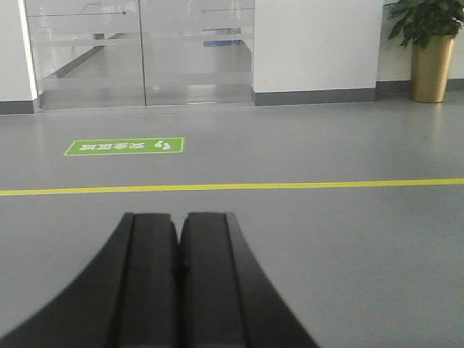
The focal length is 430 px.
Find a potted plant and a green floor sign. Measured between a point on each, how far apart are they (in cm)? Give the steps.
Potted plant: at (427, 11), depth ≈ 307.6 cm
Green floor sign: at (150, 145), depth ≈ 274.6 cm
Gap across the image ≈ 212.8 cm
Depth gap = 307.6 - 274.6 = 33.0 cm
Total distance = √(gap across the image² + depth gap²) = √(212.8² + 33.0²) = 215.3 cm
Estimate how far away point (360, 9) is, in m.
3.22
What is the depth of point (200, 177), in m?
2.27
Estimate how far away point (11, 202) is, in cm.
211.0
